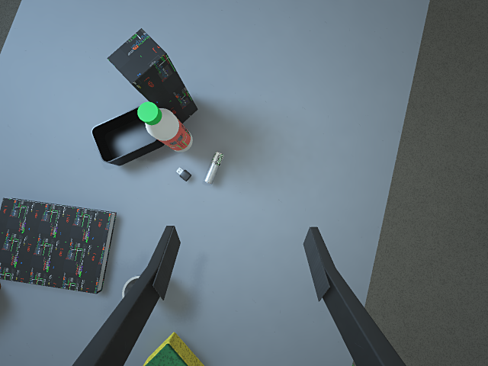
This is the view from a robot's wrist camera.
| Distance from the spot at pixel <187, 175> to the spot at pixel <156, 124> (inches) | 5 inches |
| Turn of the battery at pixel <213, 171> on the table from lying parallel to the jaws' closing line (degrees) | 69° |
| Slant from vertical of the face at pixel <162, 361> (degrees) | 90° |
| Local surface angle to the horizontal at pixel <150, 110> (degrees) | 0° |
